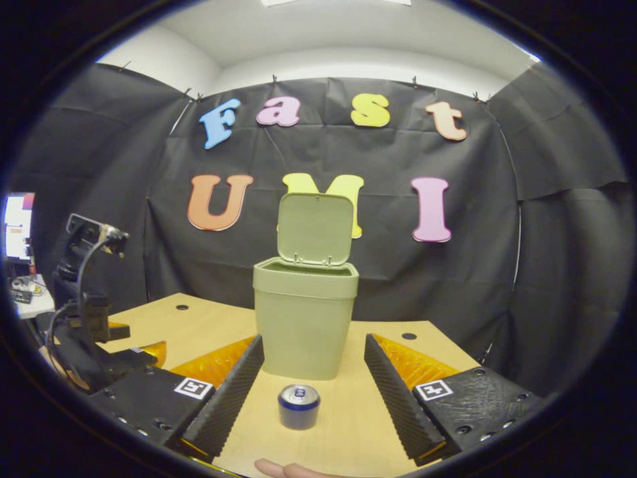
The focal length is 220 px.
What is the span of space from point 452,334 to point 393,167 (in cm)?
89.2

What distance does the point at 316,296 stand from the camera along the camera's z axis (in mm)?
362

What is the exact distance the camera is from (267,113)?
89.5cm

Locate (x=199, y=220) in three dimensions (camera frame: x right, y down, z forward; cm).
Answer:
(-54.4, -10.2, 85.9)

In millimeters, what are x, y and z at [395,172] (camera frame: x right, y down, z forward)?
(326, -324, 823)

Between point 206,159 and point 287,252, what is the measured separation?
2.564 feet

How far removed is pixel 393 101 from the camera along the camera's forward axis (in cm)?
80.8

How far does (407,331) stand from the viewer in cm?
65.2

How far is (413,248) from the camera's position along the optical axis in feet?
2.557

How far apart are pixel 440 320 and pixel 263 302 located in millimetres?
786

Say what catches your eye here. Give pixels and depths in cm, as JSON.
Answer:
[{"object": "can", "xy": [298, 405], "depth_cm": 21.6}, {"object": "bin", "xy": [304, 313], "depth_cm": 36.6}]

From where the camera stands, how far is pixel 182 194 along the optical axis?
2.825ft

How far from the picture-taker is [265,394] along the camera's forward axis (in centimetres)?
32.0

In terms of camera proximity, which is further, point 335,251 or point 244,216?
point 244,216

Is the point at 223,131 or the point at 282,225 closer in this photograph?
the point at 282,225

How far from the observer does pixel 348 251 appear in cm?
54.3

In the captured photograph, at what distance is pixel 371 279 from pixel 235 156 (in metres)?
0.890

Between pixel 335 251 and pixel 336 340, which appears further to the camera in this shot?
pixel 335 251
